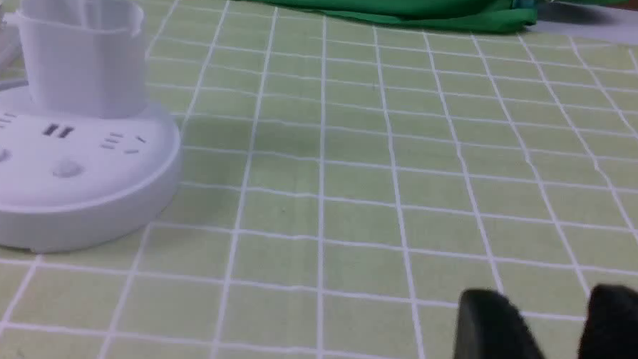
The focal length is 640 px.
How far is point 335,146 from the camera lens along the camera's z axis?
0.45m

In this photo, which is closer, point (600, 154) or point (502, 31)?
point (600, 154)

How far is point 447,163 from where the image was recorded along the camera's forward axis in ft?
1.48

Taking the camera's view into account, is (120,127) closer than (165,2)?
Yes

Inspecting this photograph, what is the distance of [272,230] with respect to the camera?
1.200 ft

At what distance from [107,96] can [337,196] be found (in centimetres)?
14.9

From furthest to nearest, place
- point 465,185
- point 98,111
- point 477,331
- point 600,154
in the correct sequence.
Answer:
point 600,154, point 465,185, point 98,111, point 477,331

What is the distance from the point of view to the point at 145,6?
60.0 centimetres

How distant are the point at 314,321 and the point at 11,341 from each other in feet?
0.45

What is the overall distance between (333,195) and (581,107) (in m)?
0.27

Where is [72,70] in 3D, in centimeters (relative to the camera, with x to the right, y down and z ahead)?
(-14.0, -6.2, 36.1)

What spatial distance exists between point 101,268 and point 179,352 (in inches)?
2.62

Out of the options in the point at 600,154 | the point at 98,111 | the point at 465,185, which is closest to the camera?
the point at 98,111

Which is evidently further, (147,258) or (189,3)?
(189,3)

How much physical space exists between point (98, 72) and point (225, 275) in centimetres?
13.7

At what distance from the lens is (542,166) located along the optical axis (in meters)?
0.47

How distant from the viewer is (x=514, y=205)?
421 millimetres

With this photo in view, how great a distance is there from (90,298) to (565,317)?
24.1cm

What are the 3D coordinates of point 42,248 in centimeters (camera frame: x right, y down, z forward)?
(-14.0, 3.5, 32.4)

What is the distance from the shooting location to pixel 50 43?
0.35 metres

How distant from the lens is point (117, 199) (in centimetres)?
32.9

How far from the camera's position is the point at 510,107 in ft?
1.76

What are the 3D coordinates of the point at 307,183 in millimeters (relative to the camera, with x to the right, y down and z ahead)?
(-7, 2, 407)
